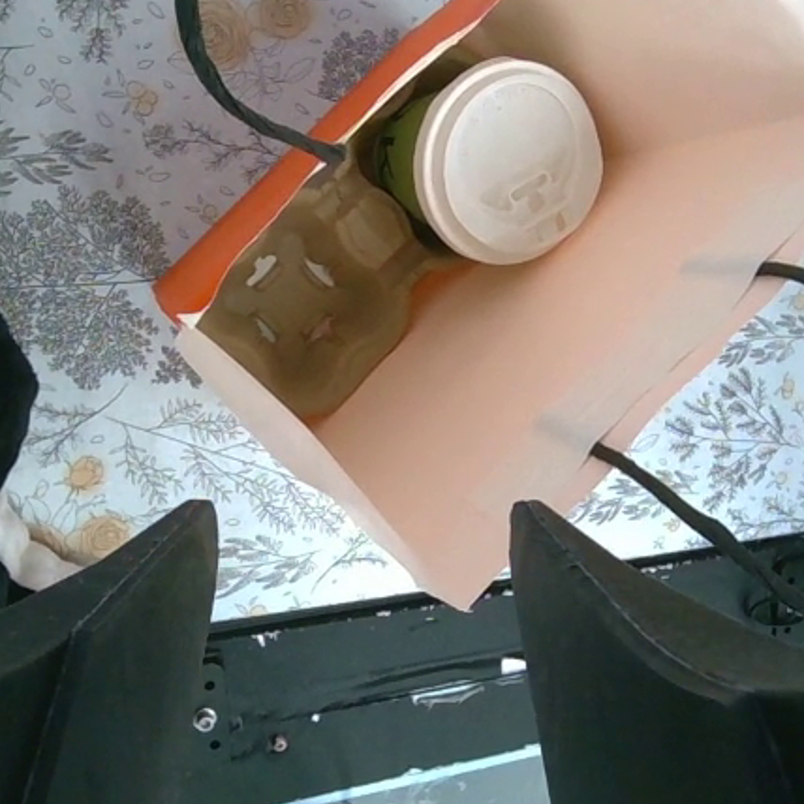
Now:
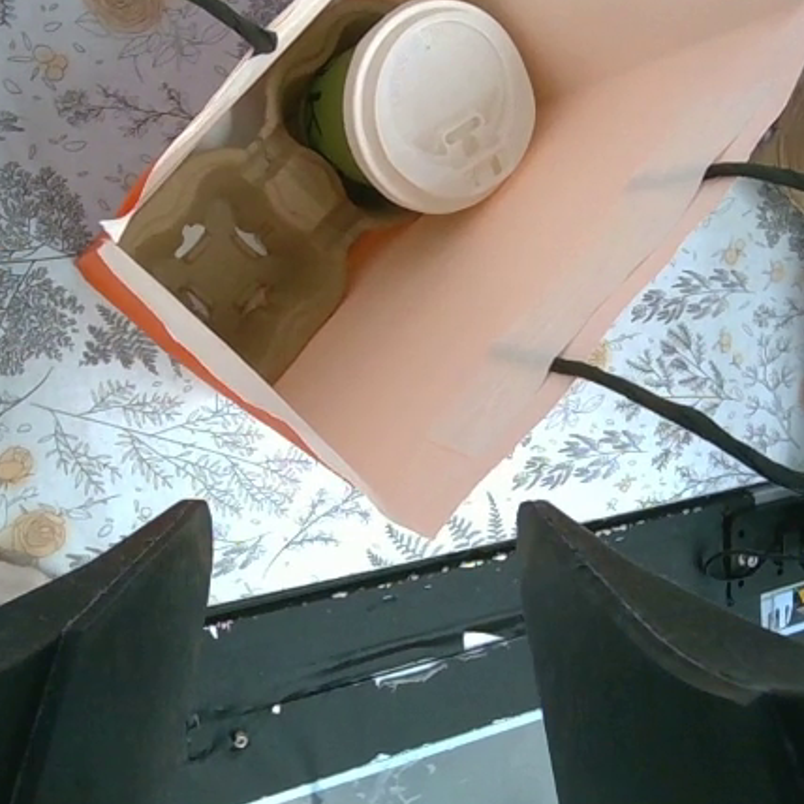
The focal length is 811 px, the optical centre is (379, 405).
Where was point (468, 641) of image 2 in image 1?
[506, 667]
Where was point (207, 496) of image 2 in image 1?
[261, 512]
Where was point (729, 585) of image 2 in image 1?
[775, 630]
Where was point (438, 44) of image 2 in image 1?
[510, 105]
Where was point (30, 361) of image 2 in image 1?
[107, 377]
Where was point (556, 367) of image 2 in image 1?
[597, 451]
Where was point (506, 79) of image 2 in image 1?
[575, 139]
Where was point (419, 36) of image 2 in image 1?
[492, 98]
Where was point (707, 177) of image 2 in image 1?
[759, 274]
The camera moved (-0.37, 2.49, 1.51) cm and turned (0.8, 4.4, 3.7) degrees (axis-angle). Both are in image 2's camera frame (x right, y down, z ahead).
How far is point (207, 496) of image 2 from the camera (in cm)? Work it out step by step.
Match in image 1: (261, 512)
Lens distortion: small
Without the rotation = (261, 512) rotated by (-0.8, -4.4, -3.7) degrees = (204, 535)
Parallax in y = 535 - 496 = 39 px
Pixels from centre = 535 - 405 = 130 px
Depth = (focal length * move down - pixels from centre * move ahead) / parallax = (811 * 2.49 - 130 * 1.51) / 39 = (2019.39 - 196.3) / 39 = 1823.09 / 39 = 46.7 cm
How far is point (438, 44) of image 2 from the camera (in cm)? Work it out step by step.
Match in image 1: (510, 105)
Lens distortion: small
Without the rotation = (510, 105) rotated by (-0.8, -4.4, -3.7) degrees = (427, 115)
Parallax in y = 115 - 44 = 71 px
Pixels from centre = 115 - 405 = -290 px
Depth = (focal length * move down - pixels from centre * move ahead) / parallax = (811 * 2.49 - (-290) * 1.51) / 71 = (2019.39 - (-437.9)) / 71 = 2457.29 / 71 = 34.6 cm
